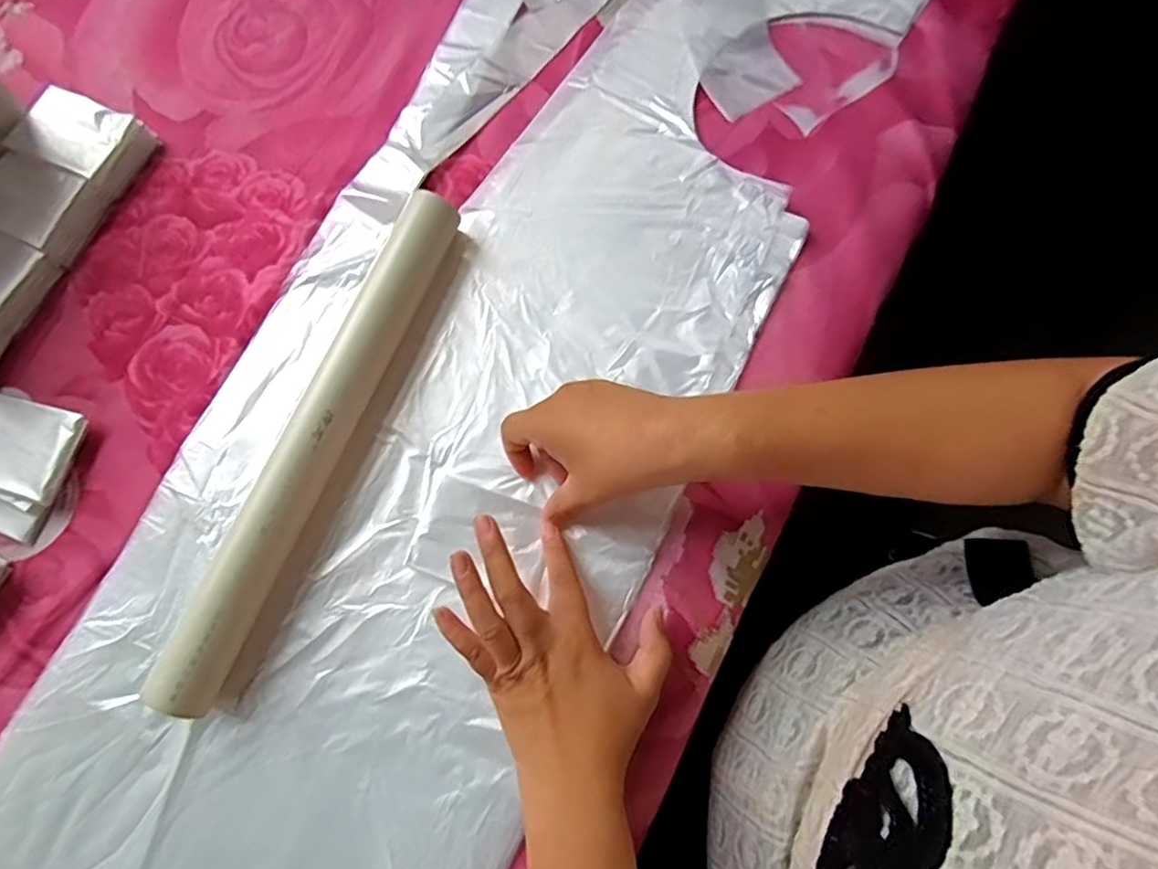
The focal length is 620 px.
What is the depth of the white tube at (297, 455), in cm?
40.1
